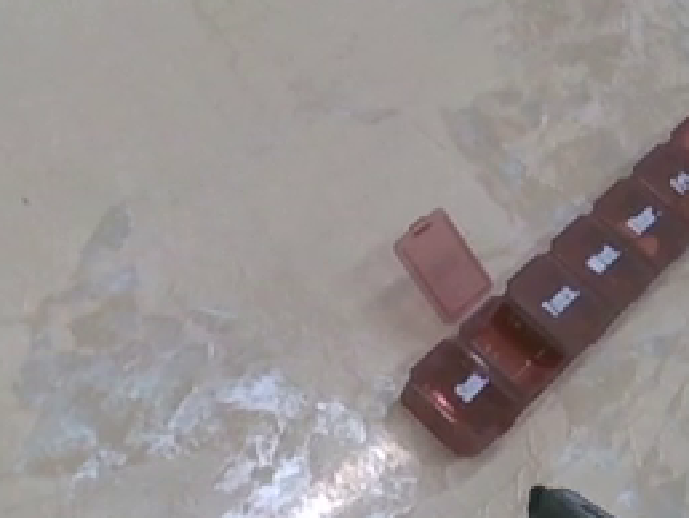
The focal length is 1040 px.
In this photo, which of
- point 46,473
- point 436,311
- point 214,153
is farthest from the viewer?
point 214,153

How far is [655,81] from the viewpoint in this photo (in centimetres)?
50.6

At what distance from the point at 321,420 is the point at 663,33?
0.272 meters

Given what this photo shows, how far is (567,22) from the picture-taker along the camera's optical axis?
1.690 ft

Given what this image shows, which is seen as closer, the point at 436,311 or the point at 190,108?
the point at 436,311

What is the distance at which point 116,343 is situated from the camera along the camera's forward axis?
1.280ft

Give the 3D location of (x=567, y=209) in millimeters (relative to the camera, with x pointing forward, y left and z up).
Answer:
(459, -96, 21)

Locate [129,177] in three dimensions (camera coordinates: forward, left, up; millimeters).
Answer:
(428, 88, 33)

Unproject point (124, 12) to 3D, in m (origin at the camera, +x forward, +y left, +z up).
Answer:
(0.472, 0.099, 0.110)

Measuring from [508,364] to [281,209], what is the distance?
0.374 ft

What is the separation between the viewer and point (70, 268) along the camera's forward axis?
0.403 metres

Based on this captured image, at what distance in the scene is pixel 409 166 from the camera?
0.455 meters

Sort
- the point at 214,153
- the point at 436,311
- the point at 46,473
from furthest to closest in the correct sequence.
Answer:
the point at 214,153 → the point at 436,311 → the point at 46,473

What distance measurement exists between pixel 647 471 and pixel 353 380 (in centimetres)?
11.9

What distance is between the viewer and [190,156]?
438 mm

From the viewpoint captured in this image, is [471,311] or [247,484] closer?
[247,484]

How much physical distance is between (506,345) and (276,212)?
4.32 inches

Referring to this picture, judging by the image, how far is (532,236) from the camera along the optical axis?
0.449 m

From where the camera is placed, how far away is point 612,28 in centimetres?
51.9

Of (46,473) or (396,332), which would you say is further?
(396,332)

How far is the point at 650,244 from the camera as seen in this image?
16.92 inches

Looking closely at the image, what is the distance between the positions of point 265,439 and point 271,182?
11.4 centimetres

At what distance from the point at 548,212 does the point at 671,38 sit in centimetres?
13.0
